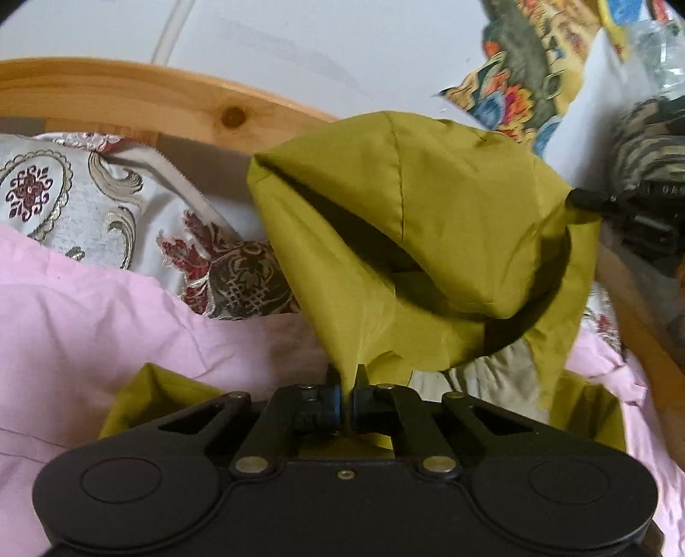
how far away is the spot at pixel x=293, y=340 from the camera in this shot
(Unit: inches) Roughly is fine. Maybe 9 inches.
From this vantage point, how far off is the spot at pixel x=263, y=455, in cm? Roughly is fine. The spot at pixel x=263, y=455 sits about 6 centimetres away.
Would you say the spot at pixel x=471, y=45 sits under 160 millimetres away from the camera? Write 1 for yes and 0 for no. 0
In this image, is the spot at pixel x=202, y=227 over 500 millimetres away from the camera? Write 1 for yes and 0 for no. 0
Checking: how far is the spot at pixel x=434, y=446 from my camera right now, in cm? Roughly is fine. 7 centimetres from the camera.
